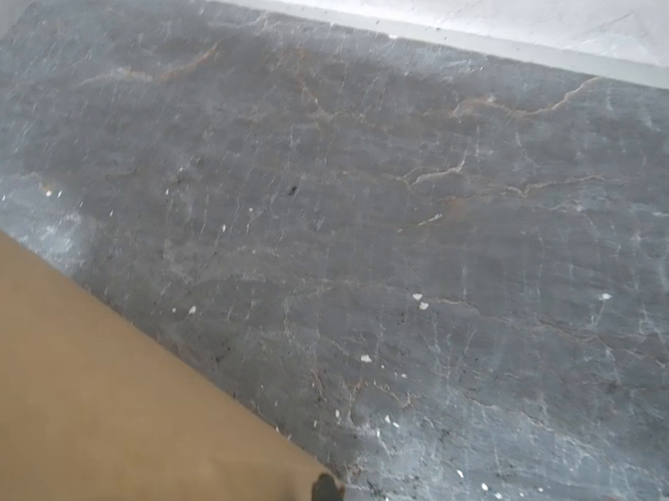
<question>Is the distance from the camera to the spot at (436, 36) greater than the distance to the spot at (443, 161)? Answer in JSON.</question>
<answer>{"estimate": true}</answer>
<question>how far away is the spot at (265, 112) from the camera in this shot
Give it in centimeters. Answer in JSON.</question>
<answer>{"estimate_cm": 35.3}</answer>
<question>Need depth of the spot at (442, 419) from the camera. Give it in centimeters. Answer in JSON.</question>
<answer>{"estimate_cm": 23.4}</answer>
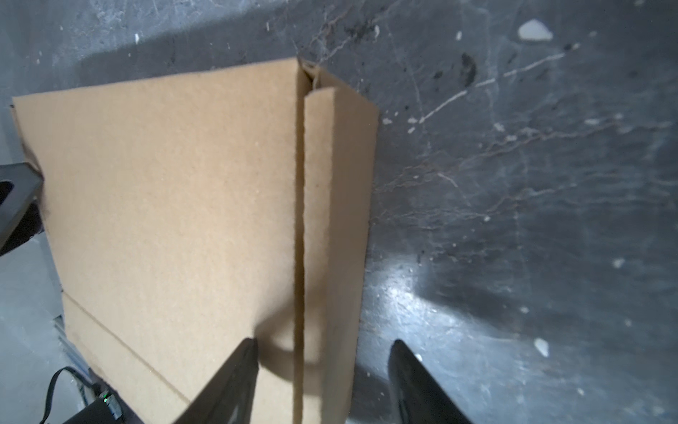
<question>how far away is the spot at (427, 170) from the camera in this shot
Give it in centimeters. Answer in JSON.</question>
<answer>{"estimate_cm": 10.3}</answer>
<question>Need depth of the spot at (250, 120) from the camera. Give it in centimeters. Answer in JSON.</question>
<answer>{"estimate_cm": 7.4}</answer>
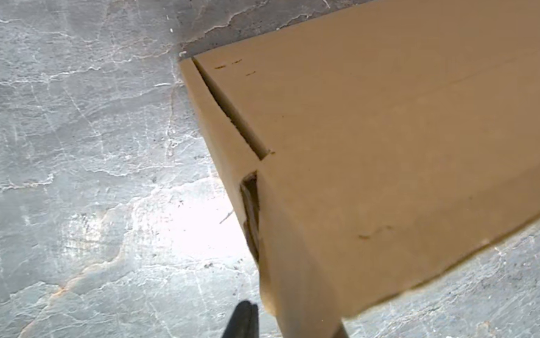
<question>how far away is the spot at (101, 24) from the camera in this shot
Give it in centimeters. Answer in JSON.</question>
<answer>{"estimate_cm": 23.0}</answer>
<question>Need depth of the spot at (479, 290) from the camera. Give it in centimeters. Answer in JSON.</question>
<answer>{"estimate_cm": 37.6}</answer>
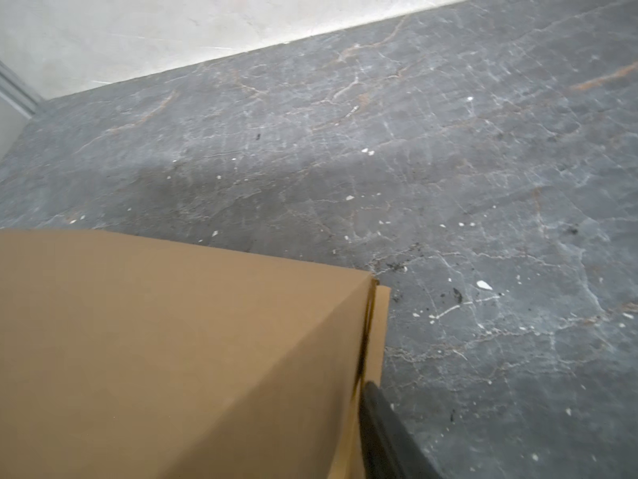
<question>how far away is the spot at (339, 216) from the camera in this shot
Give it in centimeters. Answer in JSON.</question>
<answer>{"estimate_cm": 24.4}</answer>
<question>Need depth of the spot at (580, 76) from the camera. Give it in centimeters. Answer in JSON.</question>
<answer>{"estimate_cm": 25.3}</answer>
